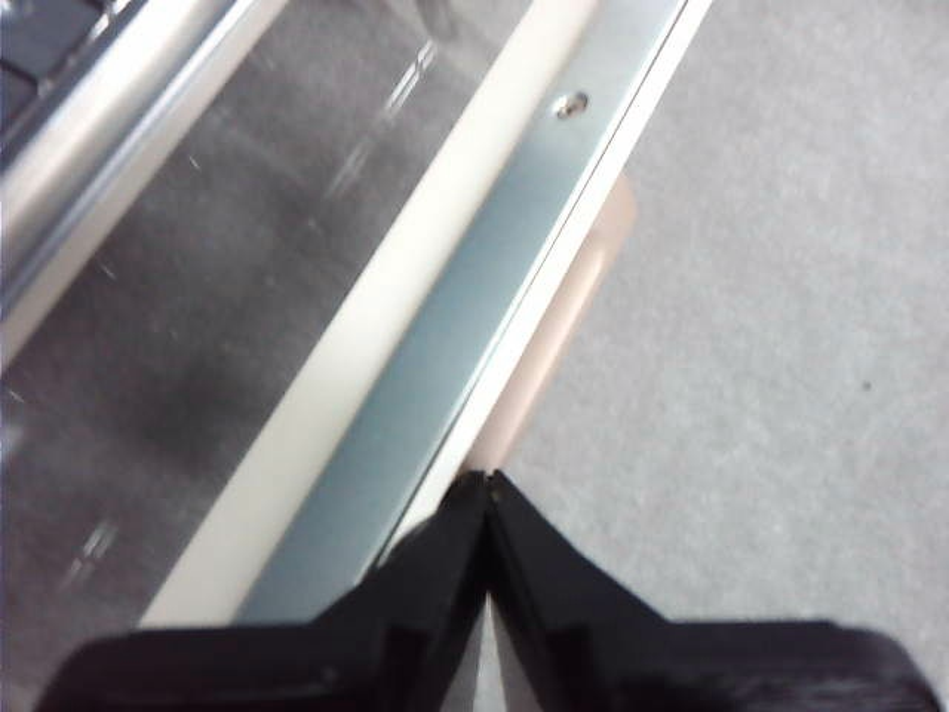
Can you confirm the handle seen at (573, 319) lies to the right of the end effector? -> Yep
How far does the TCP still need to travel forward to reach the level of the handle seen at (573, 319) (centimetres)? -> 3.5 cm
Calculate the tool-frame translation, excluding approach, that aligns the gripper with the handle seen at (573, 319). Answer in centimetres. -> 1.8 cm right and 2.7 cm up
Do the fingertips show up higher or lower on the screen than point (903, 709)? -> Higher
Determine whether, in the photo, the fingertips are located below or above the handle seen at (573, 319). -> Below
